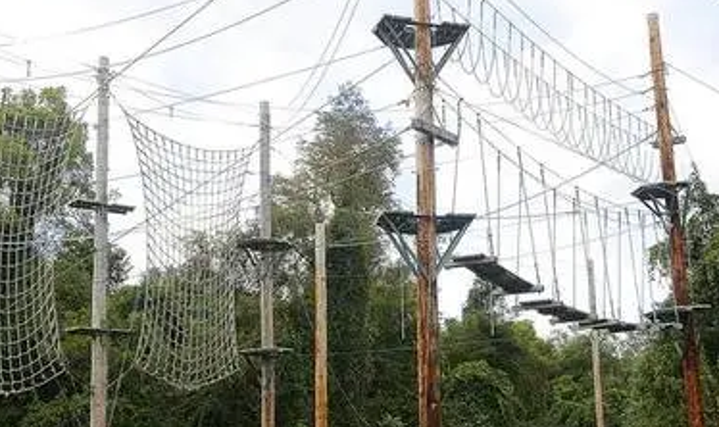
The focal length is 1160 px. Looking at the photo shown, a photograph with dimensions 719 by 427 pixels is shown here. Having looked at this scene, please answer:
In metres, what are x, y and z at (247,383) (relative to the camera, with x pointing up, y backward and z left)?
(-5.16, -34.91, 3.41)

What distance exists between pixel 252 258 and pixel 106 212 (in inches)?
154

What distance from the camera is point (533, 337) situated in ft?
179

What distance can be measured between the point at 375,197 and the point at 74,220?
11349 mm

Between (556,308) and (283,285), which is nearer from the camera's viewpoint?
(556,308)

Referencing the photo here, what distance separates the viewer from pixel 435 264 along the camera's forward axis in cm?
1151

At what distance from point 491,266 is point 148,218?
5.73 m

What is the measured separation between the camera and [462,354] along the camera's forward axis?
41.5 m

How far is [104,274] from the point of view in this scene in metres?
18.1

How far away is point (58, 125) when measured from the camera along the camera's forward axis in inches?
761

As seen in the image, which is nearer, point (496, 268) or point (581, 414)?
point (496, 268)

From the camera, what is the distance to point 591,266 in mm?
19769

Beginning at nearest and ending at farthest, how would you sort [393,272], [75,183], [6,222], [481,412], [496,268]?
[496,268] → [6,222] → [75,183] → [481,412] → [393,272]

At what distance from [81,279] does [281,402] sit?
7.39 meters

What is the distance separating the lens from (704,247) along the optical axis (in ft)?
106

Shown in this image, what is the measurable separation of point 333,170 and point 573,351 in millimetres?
21022

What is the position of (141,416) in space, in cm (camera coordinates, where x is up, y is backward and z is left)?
(-610, -3453, 656)

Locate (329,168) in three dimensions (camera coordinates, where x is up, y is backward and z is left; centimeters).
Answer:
(152, -3879, 100)

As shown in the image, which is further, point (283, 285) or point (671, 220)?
point (283, 285)

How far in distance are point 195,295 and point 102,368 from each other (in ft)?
9.04

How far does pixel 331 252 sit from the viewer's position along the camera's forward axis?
123 feet

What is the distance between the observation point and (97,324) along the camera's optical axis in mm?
17689

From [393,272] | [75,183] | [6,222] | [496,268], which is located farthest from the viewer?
[393,272]
